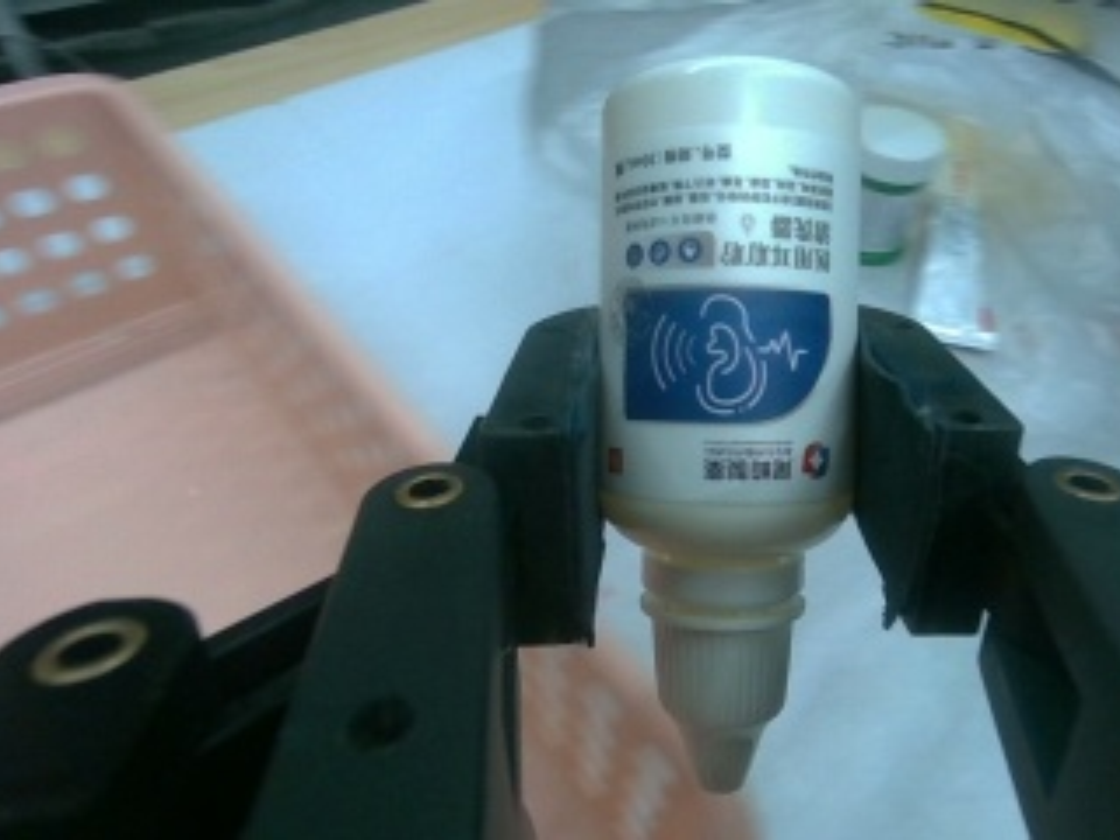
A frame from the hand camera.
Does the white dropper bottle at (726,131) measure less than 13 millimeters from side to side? no
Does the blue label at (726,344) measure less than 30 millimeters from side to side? yes
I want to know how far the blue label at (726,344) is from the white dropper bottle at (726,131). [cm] 2.5
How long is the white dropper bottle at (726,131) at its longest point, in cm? 9.1
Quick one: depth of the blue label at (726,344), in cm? 9.1
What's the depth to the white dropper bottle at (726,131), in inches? 3.5
